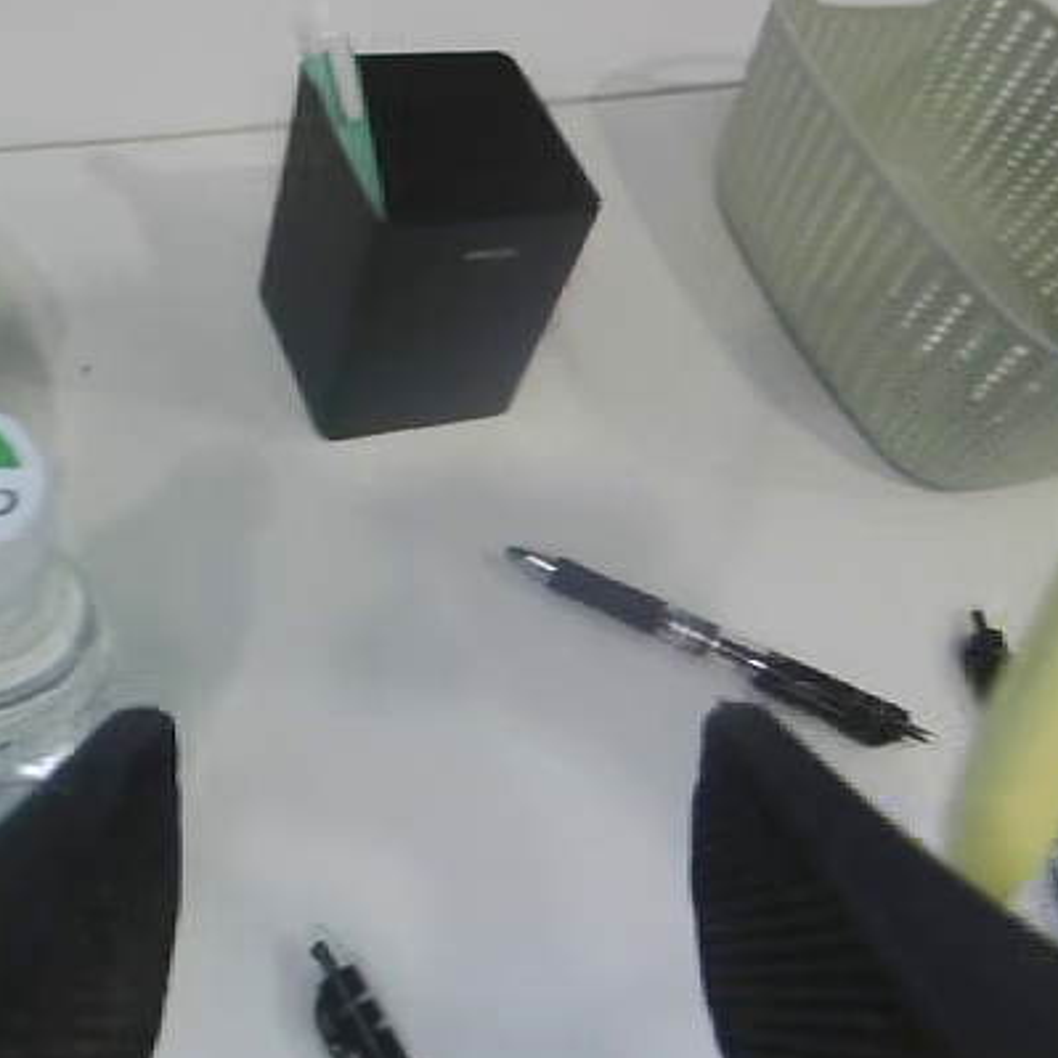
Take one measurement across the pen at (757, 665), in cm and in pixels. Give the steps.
True span ≈ 13.6 cm
Edge pixels: (515, 548), (909, 739)
Apparent span = sqrt((909 - 515)^2 + (739 - 548)^2) = 438 px
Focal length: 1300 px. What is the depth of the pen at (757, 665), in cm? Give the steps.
Depth = focal length * true span / apparent span = 1300 * 13.6 / 438 = 40.4 cm
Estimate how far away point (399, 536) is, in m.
0.417
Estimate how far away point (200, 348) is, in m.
0.444
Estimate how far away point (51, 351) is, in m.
0.429
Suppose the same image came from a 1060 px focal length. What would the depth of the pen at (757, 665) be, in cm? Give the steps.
Depth = focal length * true span / apparent span = 1060 * 13.6 / 438 = 32.9 cm
